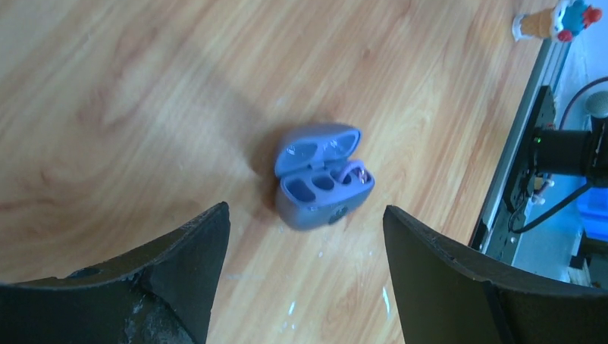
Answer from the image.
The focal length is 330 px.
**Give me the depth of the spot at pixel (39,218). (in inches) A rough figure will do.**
Depth: 5 inches.

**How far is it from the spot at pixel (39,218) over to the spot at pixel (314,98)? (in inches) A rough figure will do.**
Best guess: 6 inches.

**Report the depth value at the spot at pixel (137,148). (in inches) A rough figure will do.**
6 inches, roughly.

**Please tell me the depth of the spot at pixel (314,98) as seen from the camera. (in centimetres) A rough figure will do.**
Its depth is about 20 centimetres.

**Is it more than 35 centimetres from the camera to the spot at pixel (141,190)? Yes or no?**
no

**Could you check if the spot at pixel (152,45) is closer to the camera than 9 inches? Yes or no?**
yes

